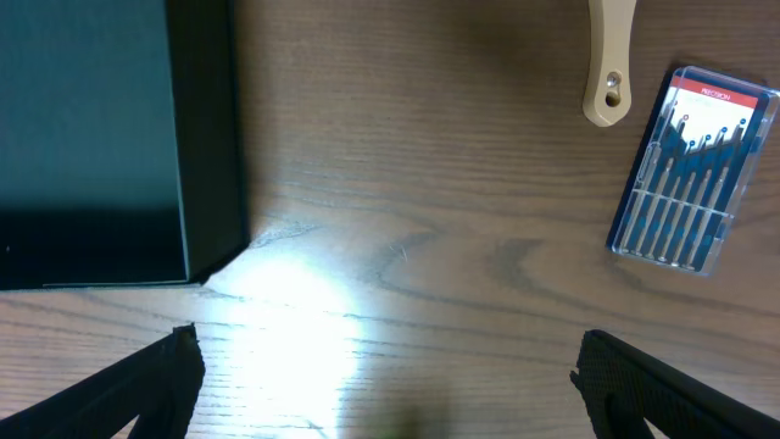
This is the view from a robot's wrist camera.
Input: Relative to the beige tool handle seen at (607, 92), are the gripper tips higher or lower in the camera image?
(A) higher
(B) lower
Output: (B) lower
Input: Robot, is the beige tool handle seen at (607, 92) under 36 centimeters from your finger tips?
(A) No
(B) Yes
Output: (B) Yes
